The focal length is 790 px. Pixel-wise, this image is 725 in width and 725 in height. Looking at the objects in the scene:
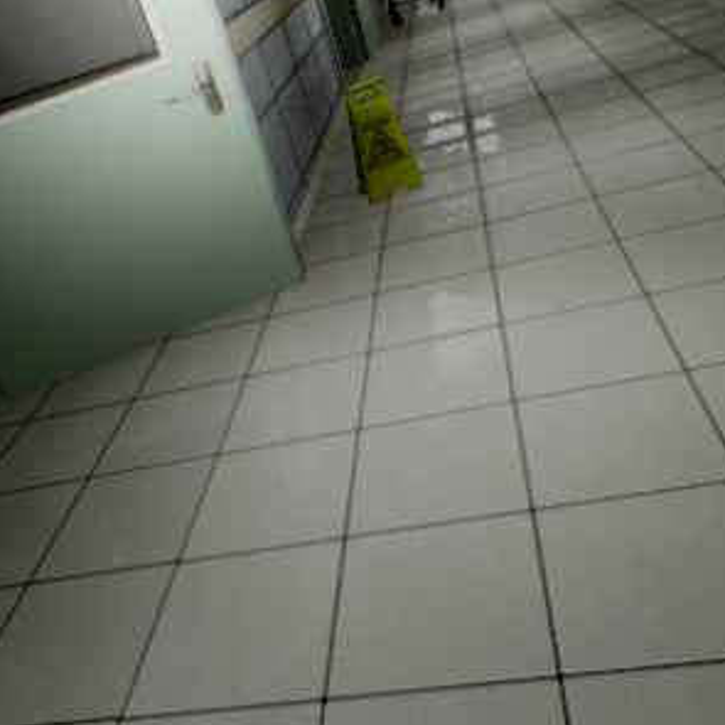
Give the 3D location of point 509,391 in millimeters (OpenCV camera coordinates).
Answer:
(461, 95, 2508)

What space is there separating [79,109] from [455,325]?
67.2 inches

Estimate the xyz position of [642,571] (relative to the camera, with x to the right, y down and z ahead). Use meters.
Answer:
(0.62, 0.47, 1.78)

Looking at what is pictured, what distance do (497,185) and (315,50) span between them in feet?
8.47

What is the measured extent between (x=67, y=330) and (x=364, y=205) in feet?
6.05

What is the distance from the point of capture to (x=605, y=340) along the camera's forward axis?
8.57 feet

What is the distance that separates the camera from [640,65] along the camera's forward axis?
210 inches

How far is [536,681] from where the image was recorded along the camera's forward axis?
63.2 inches

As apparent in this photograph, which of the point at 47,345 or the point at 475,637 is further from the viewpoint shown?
the point at 47,345

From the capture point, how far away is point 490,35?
25.5 feet

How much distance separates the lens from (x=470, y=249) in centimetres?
354

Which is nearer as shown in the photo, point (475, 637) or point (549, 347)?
point (475, 637)

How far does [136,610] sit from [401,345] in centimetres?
136

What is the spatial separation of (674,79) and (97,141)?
3493 millimetres

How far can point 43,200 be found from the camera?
3.16 m

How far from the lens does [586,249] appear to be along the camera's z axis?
10.6 ft

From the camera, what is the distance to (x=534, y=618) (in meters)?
1.74

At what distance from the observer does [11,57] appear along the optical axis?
349 cm

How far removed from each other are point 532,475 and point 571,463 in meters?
0.11

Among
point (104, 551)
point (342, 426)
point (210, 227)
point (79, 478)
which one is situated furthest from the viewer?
point (210, 227)

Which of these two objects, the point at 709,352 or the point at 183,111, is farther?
the point at 183,111

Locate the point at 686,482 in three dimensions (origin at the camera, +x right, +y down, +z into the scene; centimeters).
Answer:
(79, 30, 197)

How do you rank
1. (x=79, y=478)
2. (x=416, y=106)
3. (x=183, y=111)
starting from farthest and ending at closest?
(x=416, y=106)
(x=183, y=111)
(x=79, y=478)
